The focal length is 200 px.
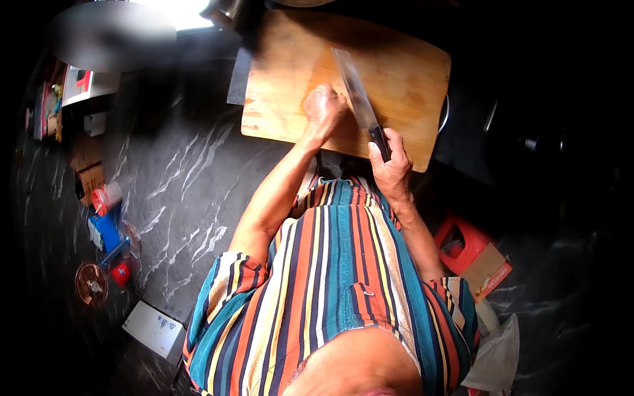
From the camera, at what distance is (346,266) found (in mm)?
236

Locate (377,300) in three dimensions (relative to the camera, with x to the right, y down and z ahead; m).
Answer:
(0.066, 0.111, 0.195)

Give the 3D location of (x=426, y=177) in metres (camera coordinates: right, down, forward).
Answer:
(0.777, -0.146, 1.280)

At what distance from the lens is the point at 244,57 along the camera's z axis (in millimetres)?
365

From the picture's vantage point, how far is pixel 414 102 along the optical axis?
1.221 ft

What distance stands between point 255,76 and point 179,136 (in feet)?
4.12

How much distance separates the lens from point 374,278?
227 mm

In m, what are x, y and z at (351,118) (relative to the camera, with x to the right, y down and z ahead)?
(0.073, -0.170, 0.405)

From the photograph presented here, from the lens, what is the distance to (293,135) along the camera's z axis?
422mm

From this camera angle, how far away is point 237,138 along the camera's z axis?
1192 millimetres

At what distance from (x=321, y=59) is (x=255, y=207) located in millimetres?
324

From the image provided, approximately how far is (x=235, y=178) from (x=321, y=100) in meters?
1.16

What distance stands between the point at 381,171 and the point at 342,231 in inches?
4.69

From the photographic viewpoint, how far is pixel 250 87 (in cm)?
38.1

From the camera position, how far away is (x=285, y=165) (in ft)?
1.04

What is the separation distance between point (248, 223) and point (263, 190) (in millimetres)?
57

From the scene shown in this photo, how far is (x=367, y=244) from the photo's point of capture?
0.28 m

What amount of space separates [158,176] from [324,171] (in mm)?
1442
